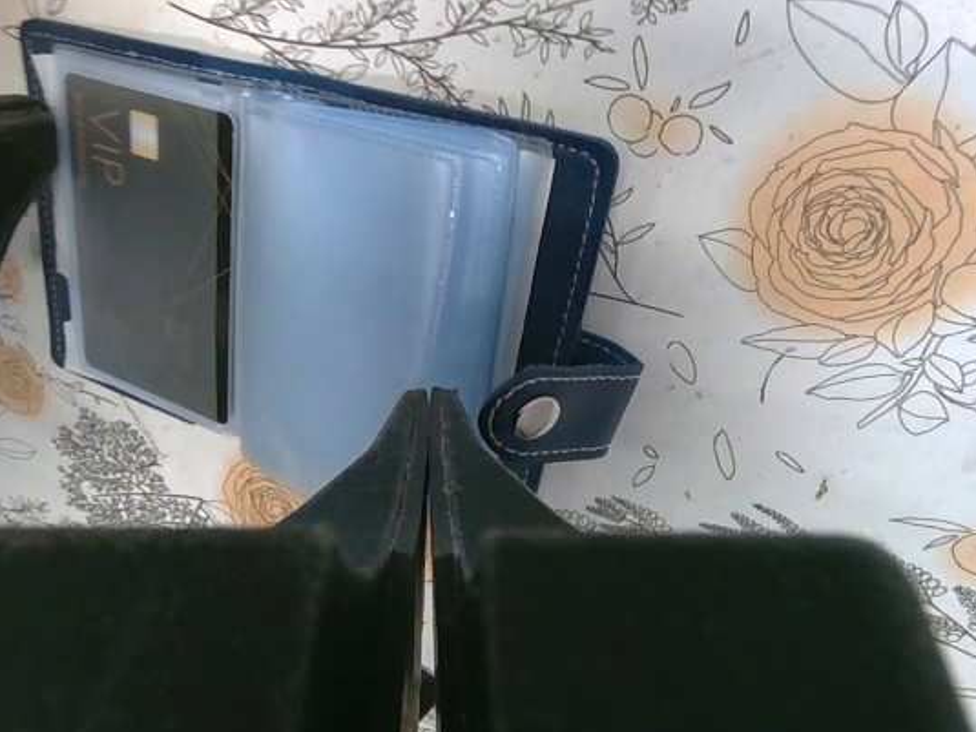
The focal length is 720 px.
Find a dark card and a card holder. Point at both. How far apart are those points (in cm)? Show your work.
Dark card: at (150, 154), depth ≈ 17.4 cm
Card holder: at (283, 249), depth ≈ 16.9 cm
Gap across the image ≈ 4.2 cm
Depth gap = 17.4 − 16.9 = 0.5 cm
Distance = √(gap across the image² + depth gap²) = √(4.2² + 0.5²) = 4.2 cm
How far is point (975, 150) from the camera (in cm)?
12.6
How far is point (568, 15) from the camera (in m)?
0.141
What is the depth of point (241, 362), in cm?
18.7
